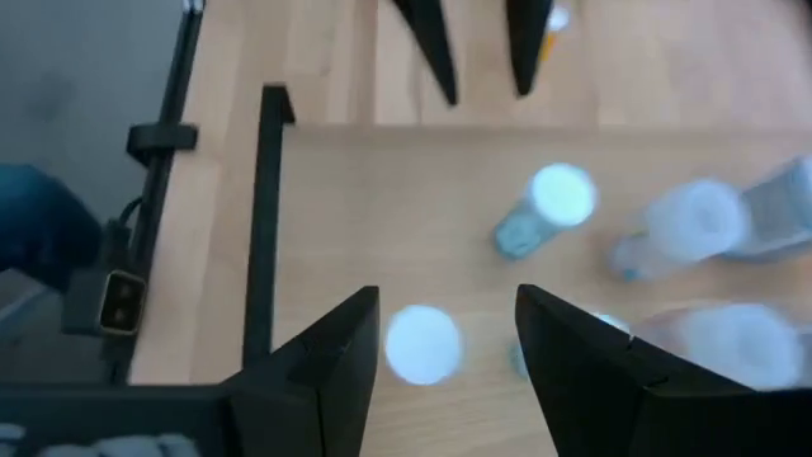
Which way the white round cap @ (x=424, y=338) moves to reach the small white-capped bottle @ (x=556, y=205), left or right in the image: right.
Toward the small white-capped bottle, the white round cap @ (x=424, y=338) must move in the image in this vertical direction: up.
